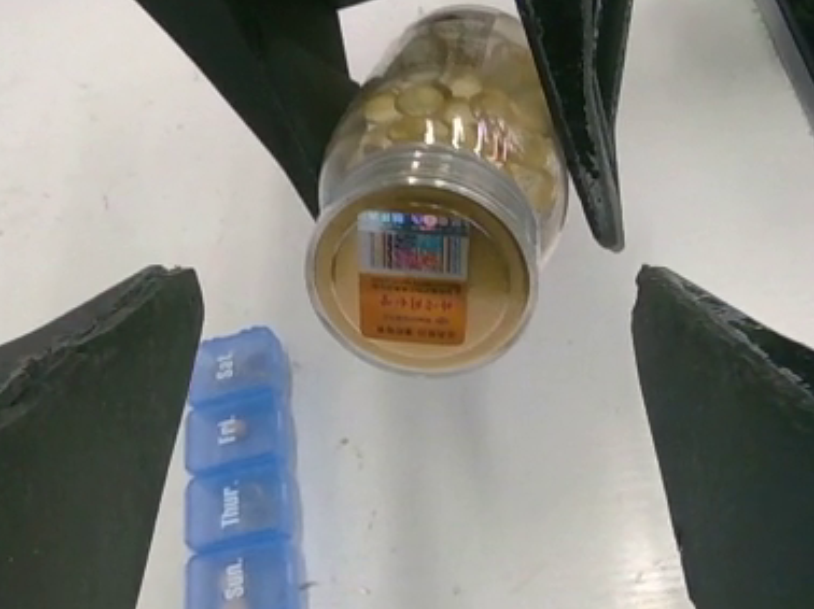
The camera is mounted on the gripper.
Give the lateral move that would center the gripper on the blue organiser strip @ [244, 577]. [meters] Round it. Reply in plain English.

0.06m to the left, approximately.

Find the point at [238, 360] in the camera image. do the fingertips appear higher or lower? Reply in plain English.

In the camera image, the fingertips appear higher than the point at [238, 360].

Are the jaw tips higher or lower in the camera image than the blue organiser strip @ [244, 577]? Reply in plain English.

The jaw tips are higher in the camera image.

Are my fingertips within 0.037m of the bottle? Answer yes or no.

Yes

